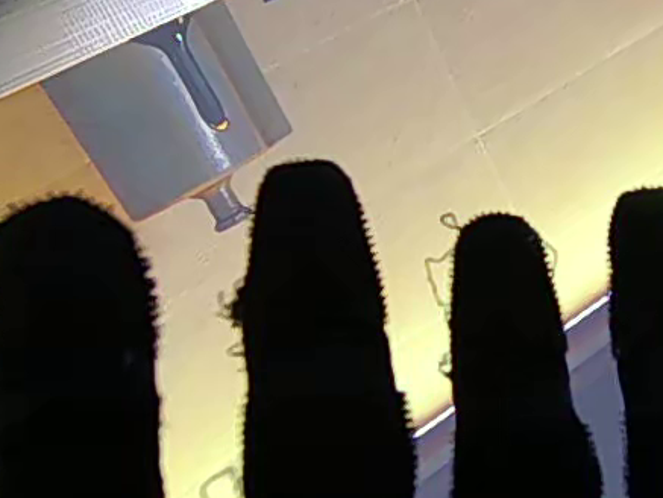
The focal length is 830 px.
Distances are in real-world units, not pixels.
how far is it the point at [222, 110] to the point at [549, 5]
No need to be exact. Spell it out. twenty-four centimetres
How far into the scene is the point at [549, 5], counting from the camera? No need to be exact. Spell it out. fifty-six centimetres
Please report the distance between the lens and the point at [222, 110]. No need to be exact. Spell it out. fifty-one centimetres
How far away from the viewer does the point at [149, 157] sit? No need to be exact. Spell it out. fifty centimetres
